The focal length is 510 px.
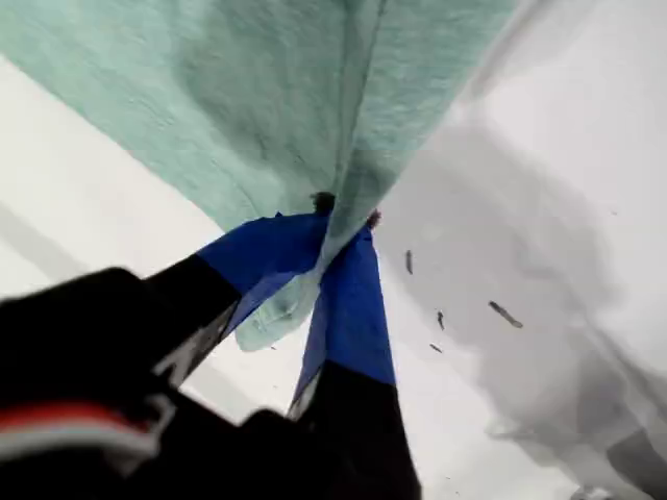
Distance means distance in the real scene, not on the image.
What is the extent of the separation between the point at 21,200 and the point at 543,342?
0.828ft

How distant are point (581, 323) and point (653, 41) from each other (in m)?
0.102

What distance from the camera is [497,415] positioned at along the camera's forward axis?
0.784 feet

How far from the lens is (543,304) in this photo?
0.626 feet

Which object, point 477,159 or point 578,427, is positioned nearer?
point 477,159

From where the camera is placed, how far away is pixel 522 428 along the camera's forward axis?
0.239 meters

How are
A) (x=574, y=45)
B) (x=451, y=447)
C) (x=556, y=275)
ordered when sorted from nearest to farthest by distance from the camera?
(x=574, y=45), (x=556, y=275), (x=451, y=447)

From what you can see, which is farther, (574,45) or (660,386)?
(660,386)

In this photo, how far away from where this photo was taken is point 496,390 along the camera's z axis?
229 millimetres

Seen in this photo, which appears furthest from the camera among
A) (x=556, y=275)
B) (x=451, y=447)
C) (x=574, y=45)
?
(x=451, y=447)

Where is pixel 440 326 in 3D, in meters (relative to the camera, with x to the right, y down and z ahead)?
(0.047, 0.032, 0.215)

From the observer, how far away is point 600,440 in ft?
0.743

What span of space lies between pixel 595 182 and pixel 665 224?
2.5 centimetres

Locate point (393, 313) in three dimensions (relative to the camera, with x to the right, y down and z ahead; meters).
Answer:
(0.027, 0.027, 0.220)

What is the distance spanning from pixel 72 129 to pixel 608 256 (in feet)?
0.690

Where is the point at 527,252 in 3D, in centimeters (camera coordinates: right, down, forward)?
(6.9, 0.1, 17.9)

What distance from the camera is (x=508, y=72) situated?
5.65 inches

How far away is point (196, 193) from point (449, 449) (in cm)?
18.3

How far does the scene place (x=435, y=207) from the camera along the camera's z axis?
0.180m

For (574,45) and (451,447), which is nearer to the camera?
(574,45)

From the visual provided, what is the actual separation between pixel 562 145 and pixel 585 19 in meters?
0.035

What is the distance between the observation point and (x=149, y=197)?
22.5cm

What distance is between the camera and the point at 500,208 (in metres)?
0.172
